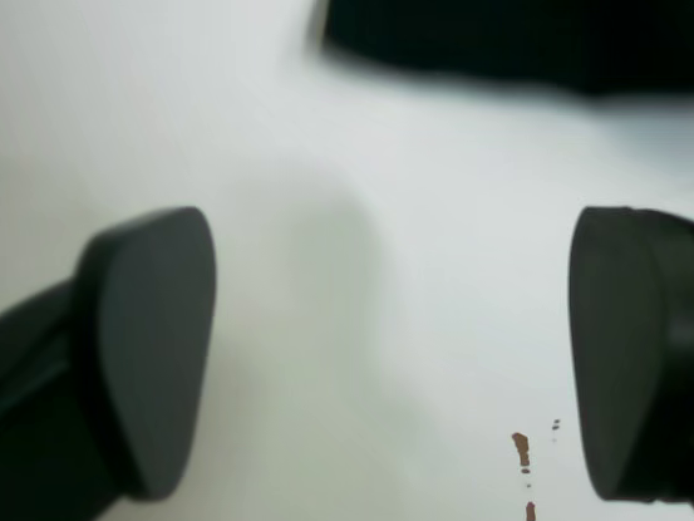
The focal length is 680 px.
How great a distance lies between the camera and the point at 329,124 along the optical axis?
210 mm

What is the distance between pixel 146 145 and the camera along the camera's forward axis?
8.49 inches

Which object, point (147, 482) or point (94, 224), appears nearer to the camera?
point (147, 482)

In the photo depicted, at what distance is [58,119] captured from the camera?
0.726 ft

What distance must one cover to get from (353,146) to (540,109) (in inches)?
2.27

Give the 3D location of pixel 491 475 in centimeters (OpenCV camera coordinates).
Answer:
(3.9, 5.8, 17.9)

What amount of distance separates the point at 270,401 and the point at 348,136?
0.267ft

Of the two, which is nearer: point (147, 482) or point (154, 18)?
point (147, 482)

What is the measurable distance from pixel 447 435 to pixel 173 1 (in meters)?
0.159

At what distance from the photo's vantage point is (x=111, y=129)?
21.8 centimetres

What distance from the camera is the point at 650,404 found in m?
0.076

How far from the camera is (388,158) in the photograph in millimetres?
205

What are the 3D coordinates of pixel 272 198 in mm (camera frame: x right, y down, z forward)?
(-21, -18, 206)

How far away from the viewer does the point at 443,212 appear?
0.654ft

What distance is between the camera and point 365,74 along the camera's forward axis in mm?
213

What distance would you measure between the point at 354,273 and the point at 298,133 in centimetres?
4.7

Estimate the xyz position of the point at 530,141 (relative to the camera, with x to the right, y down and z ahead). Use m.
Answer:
(0.055, -0.036, 0.202)

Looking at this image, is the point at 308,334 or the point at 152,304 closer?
the point at 152,304

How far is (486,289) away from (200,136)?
0.098 metres

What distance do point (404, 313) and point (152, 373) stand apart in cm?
10.7

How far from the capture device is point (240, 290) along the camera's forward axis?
201 mm
